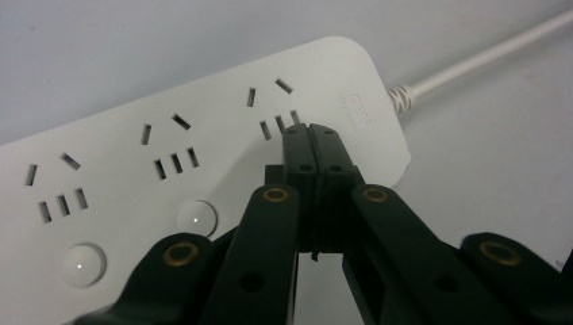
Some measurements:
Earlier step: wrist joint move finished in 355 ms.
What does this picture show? A black gripper with its fingers closed is held over a white power strip with several outlets, round buttons and a white cord.
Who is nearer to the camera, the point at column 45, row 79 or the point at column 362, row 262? the point at column 362, row 262
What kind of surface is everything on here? A plain, light grey surface
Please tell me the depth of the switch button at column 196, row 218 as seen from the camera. approx. 109 mm
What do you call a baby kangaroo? A joey
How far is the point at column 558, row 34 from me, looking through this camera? approx. 169 mm
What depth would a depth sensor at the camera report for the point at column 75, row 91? approx. 140 mm
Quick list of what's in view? Power strip, its cord, black gripper
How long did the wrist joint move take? The wrist joint move took 355 ms.
